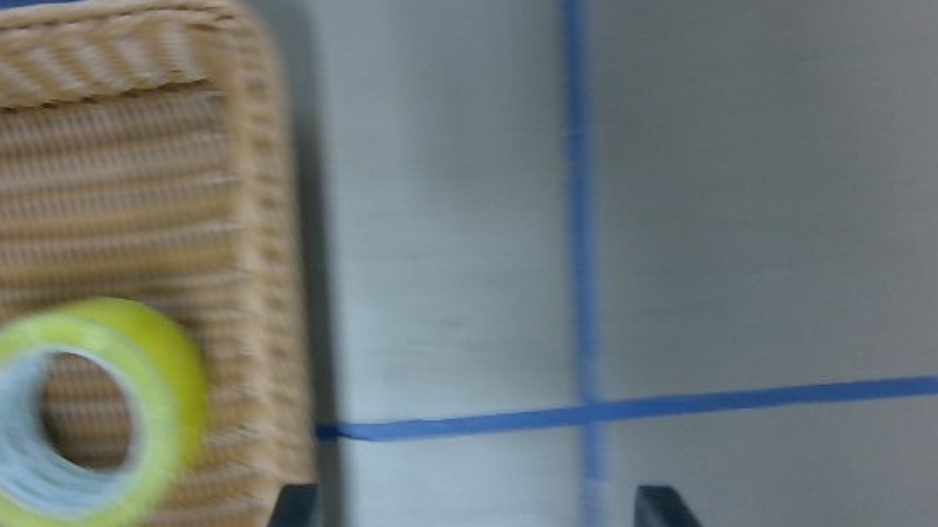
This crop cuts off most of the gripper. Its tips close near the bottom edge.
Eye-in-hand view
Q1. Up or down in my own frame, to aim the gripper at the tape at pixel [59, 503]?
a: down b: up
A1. a

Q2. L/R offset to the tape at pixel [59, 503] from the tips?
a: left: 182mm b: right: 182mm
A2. a

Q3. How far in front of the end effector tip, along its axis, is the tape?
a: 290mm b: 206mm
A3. b

